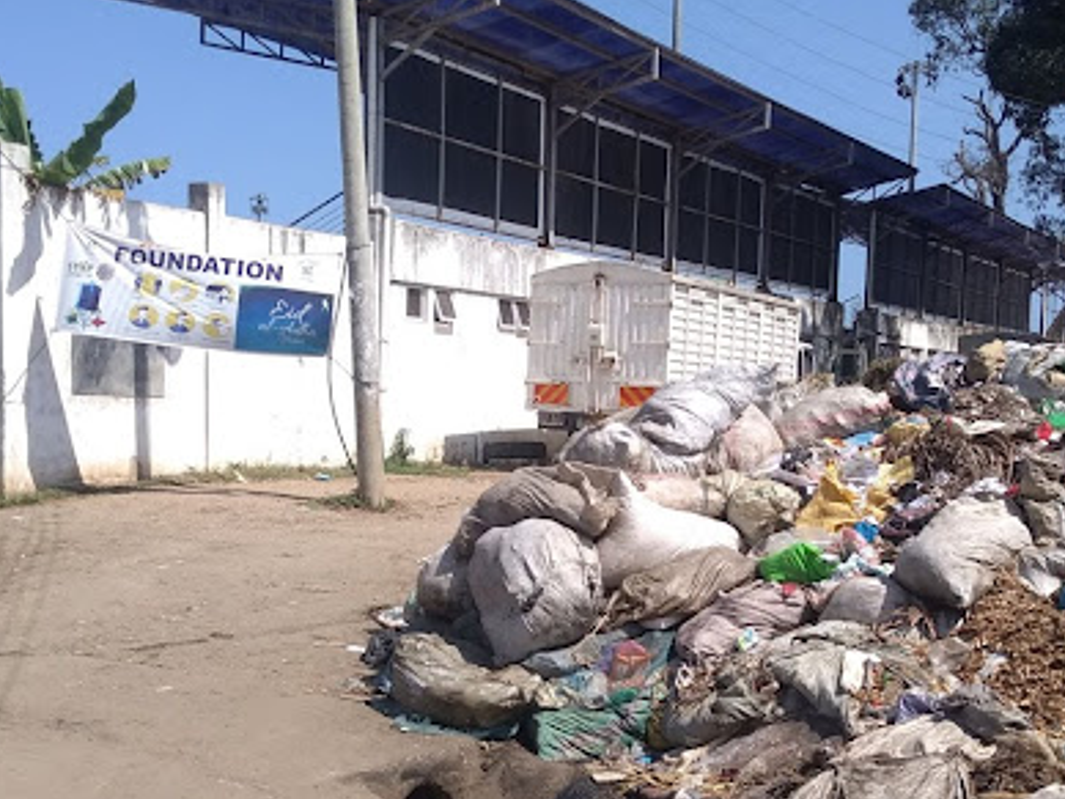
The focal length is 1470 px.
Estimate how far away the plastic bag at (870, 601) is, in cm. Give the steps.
Edges: (826, 596), (910, 605)
Physical span: about 34.7 cm
Span in pixels = sqrt((910 - 826)^2 + (605 - 596)^2) = 84 px
Distance = focal length * physical span / span in pixels = 1470 * 34.7 / 84 = 607.3 cm
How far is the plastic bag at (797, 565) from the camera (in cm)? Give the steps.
Edges: (758, 560), (837, 566)
Physical span: about 35.1 cm
Span in pixels = sqrt((837 - 758)^2 + (566 - 560)^2) = 79 px
Distance = focal length * physical span / span in pixels = 1470 * 35.1 / 79 = 653.1 cm
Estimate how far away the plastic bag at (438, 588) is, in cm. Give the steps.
Edges: (444, 544), (444, 622)
Physical span: about 38.2 cm
Span in pixels = 622 - 544 = 78 px
Distance = focal length * physical span / span in pixels = 1470 * 38.2 / 78 = 719.9 cm
